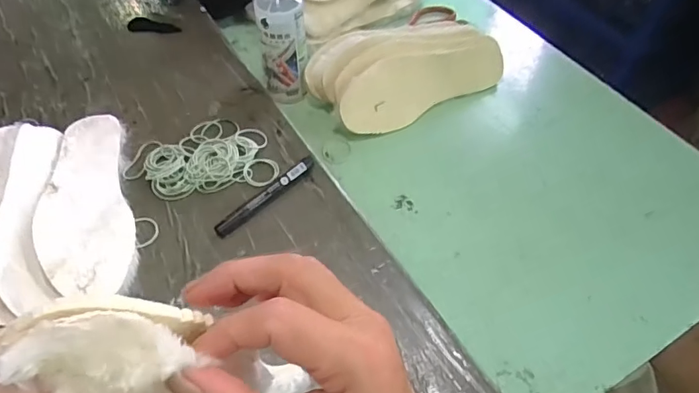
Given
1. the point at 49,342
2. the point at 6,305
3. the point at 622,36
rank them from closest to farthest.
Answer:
the point at 49,342 → the point at 6,305 → the point at 622,36

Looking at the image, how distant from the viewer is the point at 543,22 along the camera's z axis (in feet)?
5.445

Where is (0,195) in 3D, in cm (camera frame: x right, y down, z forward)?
(-38.1, -0.1, 54.4)

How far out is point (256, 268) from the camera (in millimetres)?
210

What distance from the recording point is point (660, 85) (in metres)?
1.399

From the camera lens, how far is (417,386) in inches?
18.06

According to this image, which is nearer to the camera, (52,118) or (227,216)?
(227,216)

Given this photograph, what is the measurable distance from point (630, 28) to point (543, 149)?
0.936 meters

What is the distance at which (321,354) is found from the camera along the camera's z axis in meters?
0.189

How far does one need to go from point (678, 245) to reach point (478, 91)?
0.349 m

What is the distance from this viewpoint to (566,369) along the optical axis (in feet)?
1.664

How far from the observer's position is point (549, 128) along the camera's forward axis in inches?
28.15

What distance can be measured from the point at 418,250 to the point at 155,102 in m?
0.419

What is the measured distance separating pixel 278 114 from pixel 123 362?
0.513m

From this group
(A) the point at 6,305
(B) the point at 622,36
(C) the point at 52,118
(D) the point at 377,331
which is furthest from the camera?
(B) the point at 622,36

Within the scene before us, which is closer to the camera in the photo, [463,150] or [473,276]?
[473,276]

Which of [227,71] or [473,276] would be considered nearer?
[473,276]

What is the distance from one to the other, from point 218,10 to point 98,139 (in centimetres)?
35.9

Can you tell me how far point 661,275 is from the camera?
0.558 m

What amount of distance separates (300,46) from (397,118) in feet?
0.563

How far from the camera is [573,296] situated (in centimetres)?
55.2

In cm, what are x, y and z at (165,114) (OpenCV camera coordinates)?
(-25.4, -11.3, 68.5)

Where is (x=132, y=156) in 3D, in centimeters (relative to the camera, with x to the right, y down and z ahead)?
(-28.0, -5.1, 64.0)
